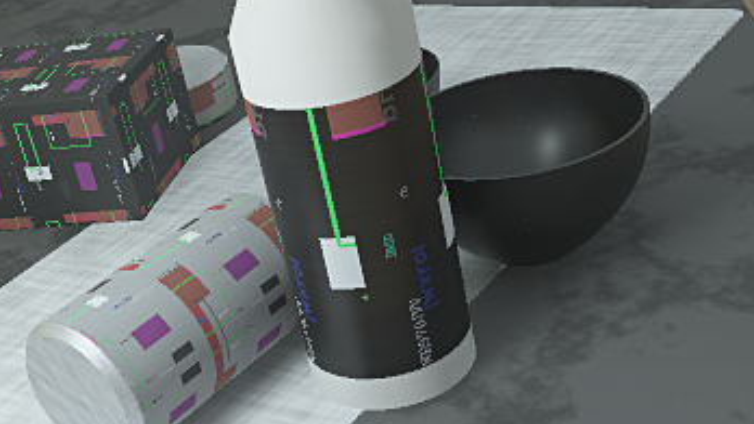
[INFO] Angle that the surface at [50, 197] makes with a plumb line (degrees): 0°
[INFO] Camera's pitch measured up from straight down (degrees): 64°
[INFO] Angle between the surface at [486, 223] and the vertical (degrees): 20°
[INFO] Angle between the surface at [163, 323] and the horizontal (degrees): 50°
